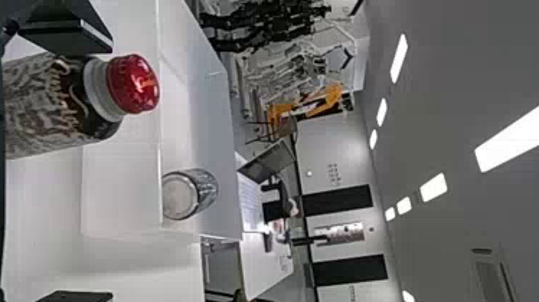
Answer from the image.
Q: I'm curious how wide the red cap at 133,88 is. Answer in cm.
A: 3.1
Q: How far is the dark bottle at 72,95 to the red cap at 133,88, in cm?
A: 4.0
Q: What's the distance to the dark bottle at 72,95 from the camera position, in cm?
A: 20.1
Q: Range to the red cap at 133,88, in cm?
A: 20.0
